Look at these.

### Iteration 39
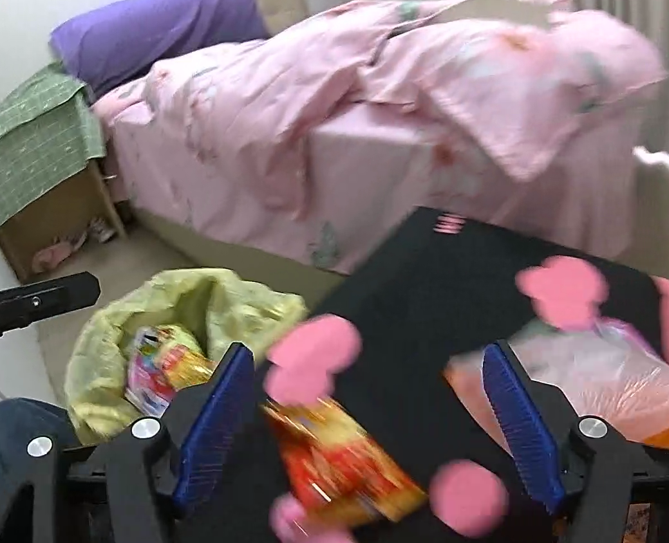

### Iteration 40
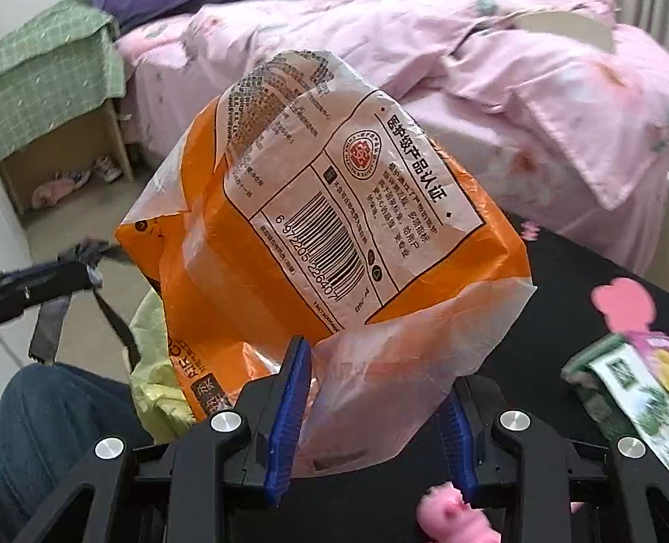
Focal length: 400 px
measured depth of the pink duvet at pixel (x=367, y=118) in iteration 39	51 centimetres.
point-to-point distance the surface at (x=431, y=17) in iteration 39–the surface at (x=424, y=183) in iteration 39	33 centimetres.
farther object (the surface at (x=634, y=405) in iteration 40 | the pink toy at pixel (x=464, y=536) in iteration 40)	The surface at (x=634, y=405) in iteration 40.
